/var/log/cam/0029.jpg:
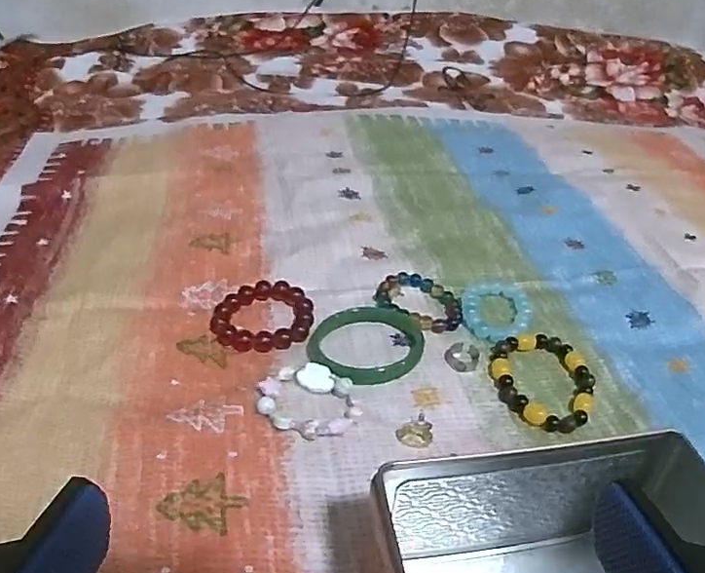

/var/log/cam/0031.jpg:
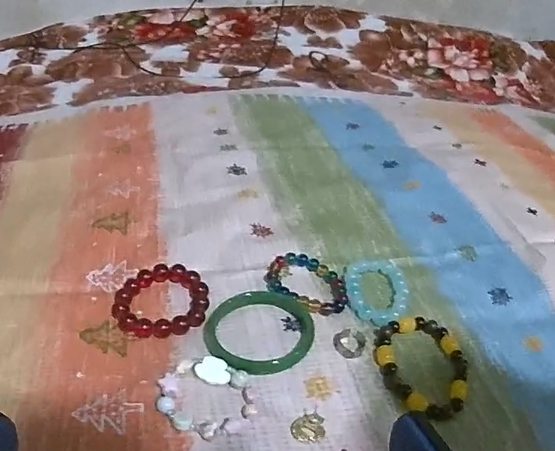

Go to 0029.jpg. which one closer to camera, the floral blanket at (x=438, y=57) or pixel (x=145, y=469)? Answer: pixel (x=145, y=469)
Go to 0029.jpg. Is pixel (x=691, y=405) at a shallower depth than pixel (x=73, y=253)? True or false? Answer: True
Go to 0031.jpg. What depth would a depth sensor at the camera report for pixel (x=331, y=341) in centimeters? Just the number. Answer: 31.3
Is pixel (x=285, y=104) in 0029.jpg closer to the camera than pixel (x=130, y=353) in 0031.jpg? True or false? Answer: False
